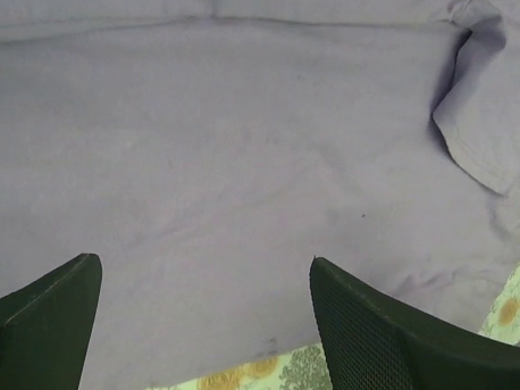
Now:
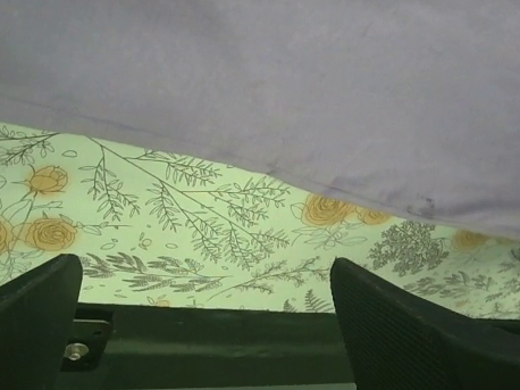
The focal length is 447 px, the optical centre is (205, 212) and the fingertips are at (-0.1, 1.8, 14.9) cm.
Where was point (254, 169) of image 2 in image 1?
out of view
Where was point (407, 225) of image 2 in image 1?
[295, 361]
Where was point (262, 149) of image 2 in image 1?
[135, 374]
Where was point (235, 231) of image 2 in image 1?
out of view
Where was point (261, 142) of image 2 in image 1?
[131, 371]
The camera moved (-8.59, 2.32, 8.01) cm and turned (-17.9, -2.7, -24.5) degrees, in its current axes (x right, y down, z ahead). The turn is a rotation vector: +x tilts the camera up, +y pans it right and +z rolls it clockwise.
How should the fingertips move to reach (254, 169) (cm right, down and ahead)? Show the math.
Match in image 1: out of view, so can't triangulate
Depth by eye ~ 25.6 cm
Right of the camera = (x - centre x) * depth / focal length = (254 - 205) * 25.6 / 447 = 2.8 cm
Down from the camera = (y - centre y) * depth / focal length = (169 - 212) * 25.6 / 447 = -2.5 cm
Offset = (right, down, depth) - fingertips = (2.8, -2.5, 25.6) - (-0.1, 1.8, 14.9) = (2.9, -4.3, 10.7) cm
Between the fingers? no
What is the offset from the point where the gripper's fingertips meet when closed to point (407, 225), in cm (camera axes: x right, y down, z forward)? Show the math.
Match in image 1: (295, 361)
Lens distortion: small
Corrected for the turn = (295, 361) rotated by (17.9, 2.7, 24.5) degrees = (273, 247)
Shift in x = 273 - 407 = -134 px
Pixels from centre = 273 - 205 = 68 px
Depth = (focal length * move right - pixels from centre * move ahead) / shift = (447 * (-8.59) - 68 * 8.01) / (-134) = (-3839.73 - 544.68) / (-134) = -4384.41 / (-134) = 32.7 cm
Right of the camera = (x - centre x) * depth / focal length = (407 - 205) * 32.7 / 447 = 14.8 cm
Down from the camera = (y - centre y) * depth / focal length = (225 - 212) * 32.7 / 447 = 1.0 cm
Offset = (right, down, depth) - fingertips = (14.8, 1.0, 32.7) - (-0.1, 1.8, 14.9) = (14.9, -0.8, 17.8) cm
Between the fingers? no
